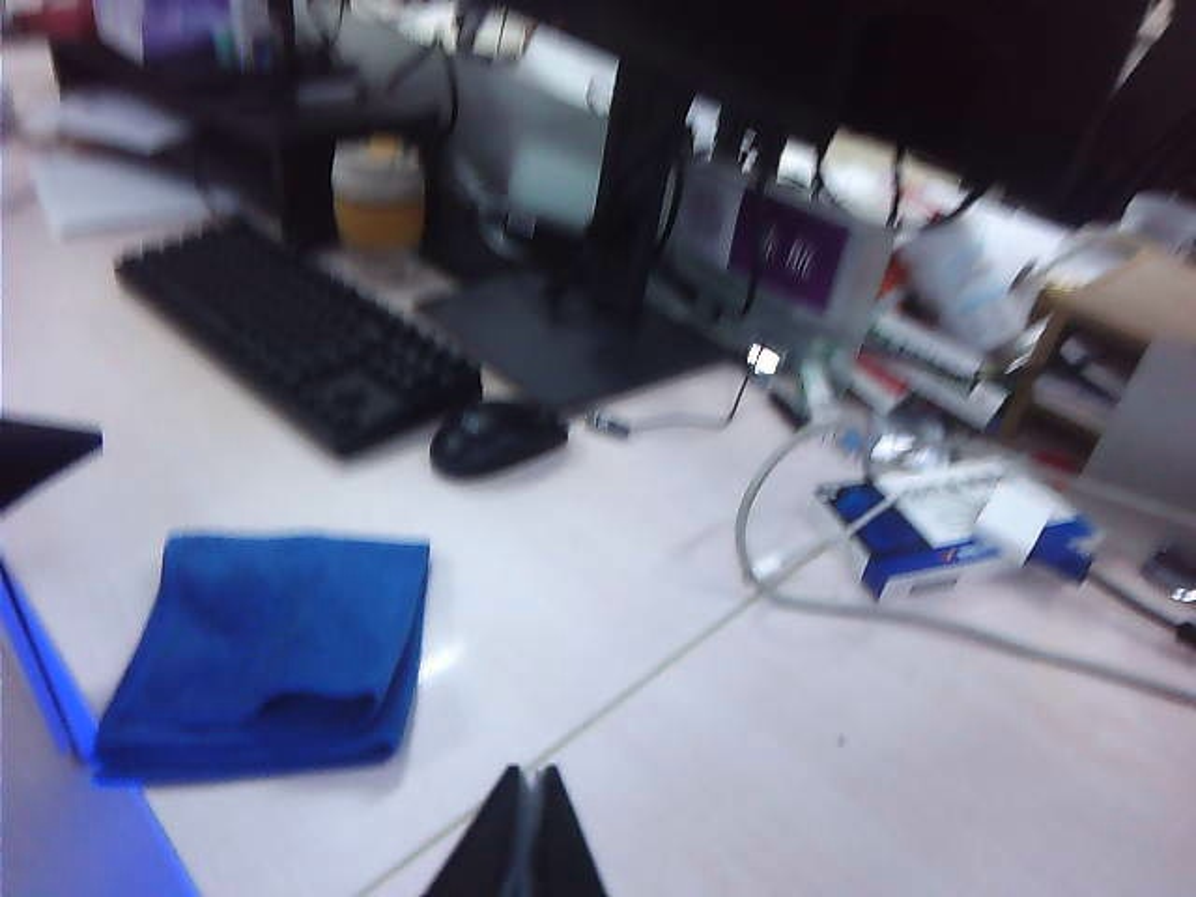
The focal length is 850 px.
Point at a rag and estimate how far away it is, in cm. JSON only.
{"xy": [273, 647], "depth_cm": 45.1}
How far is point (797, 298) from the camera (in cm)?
75.7
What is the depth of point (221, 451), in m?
0.62
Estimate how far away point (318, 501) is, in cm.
58.8
